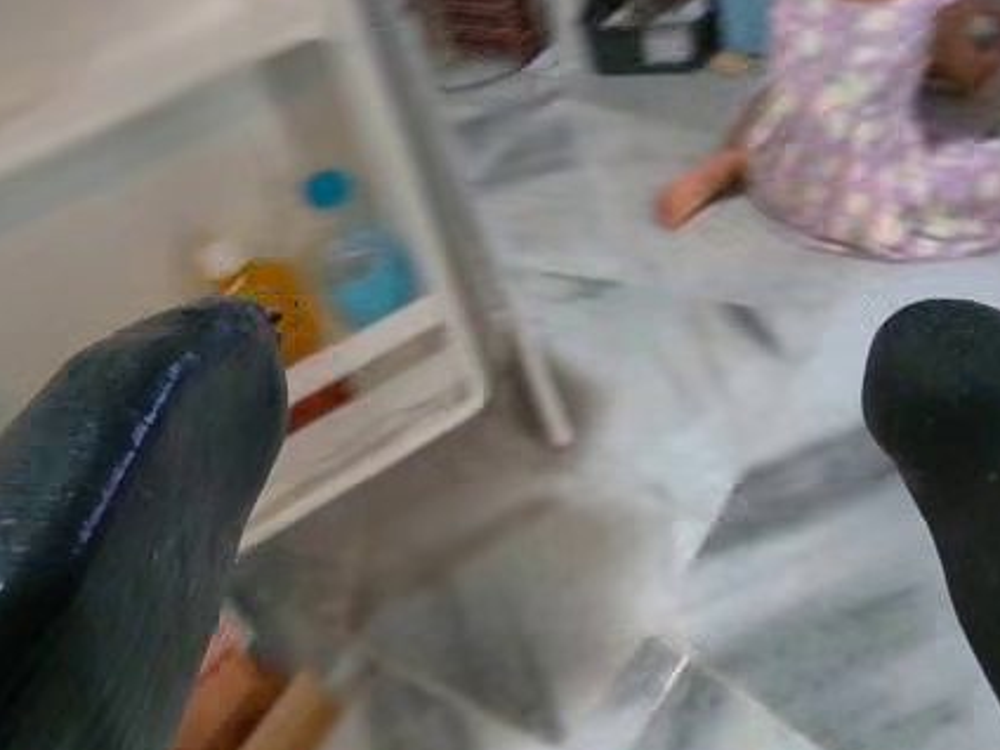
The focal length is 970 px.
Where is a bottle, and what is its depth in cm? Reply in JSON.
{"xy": [366, 277], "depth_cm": 68.9}
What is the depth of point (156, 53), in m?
0.567
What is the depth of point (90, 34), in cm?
55.6
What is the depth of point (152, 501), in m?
0.069
